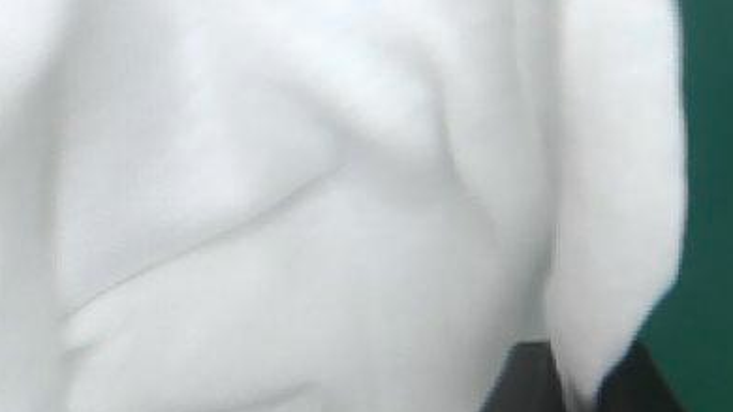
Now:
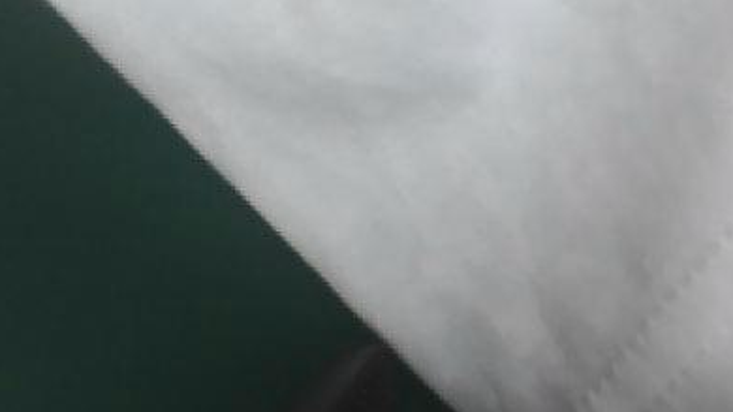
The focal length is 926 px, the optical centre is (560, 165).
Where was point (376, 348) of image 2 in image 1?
on the gripper
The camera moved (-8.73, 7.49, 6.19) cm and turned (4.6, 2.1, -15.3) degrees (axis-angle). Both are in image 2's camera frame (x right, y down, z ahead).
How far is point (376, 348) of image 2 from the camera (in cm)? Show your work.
Same point in image 1: it moves with the camera, so can't triangulate
Depth by eye: about 11.7 cm
